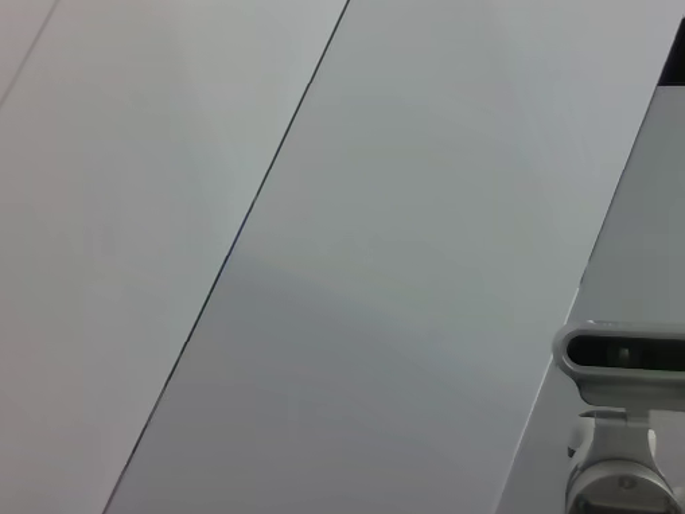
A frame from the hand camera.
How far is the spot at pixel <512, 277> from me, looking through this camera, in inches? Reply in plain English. The camera sees the spot at pixel <512, 277> at a depth of 34.6 inches.
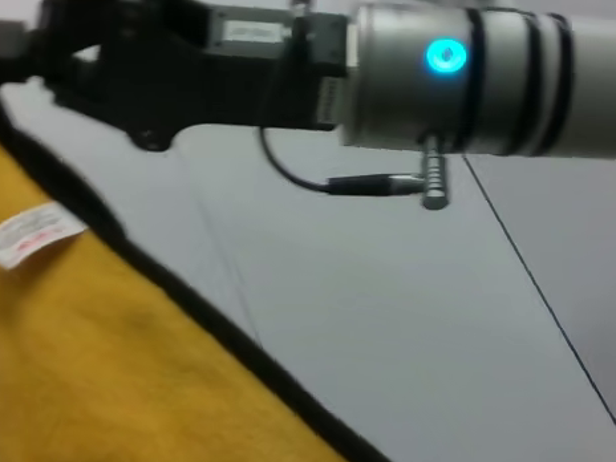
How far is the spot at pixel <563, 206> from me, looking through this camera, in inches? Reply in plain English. The camera sees the spot at pixel <563, 206> at a depth of 31.6 inches.
